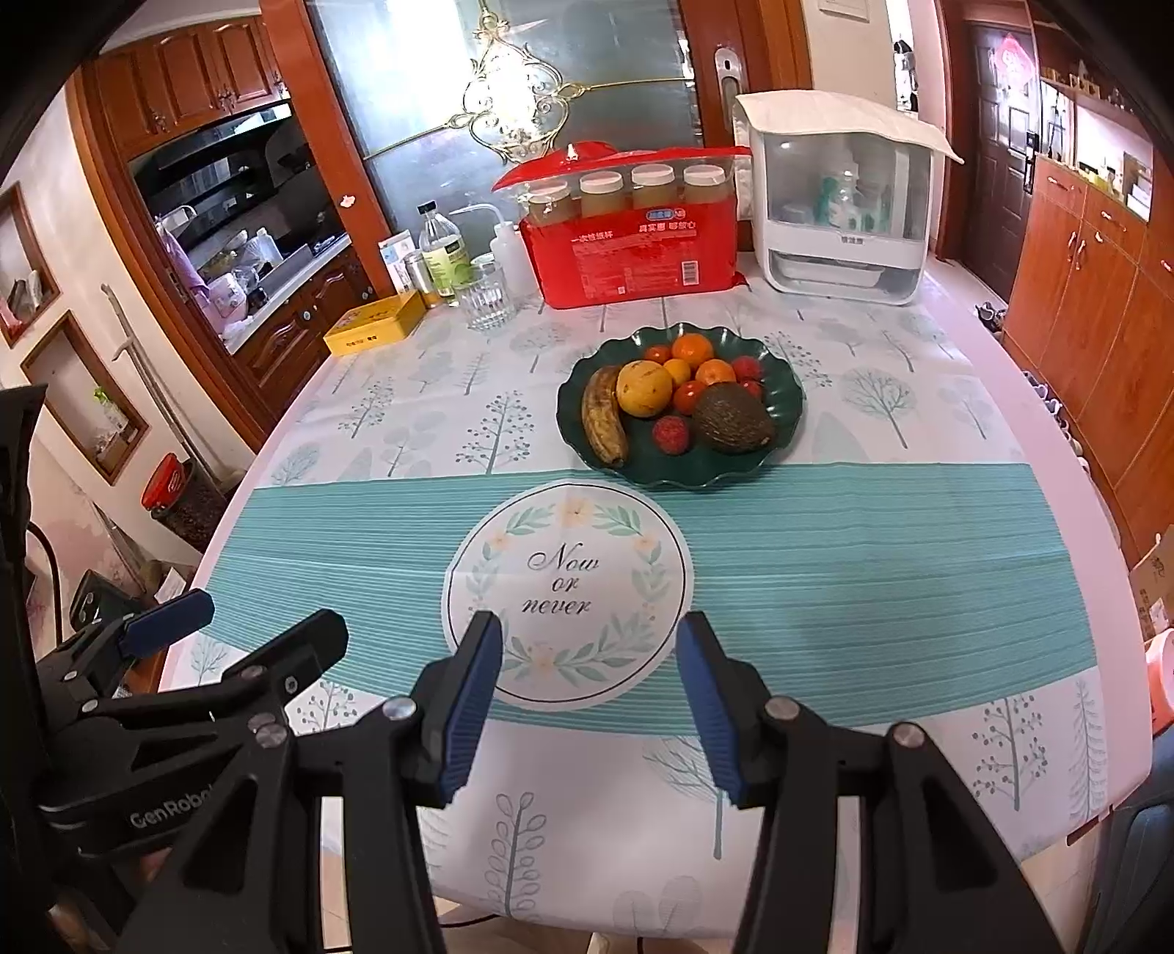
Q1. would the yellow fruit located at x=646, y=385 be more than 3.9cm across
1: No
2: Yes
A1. 2

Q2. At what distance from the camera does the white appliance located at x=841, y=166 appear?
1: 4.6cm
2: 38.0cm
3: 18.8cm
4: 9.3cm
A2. 2

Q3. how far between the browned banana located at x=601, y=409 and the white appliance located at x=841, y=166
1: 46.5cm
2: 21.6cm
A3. 1

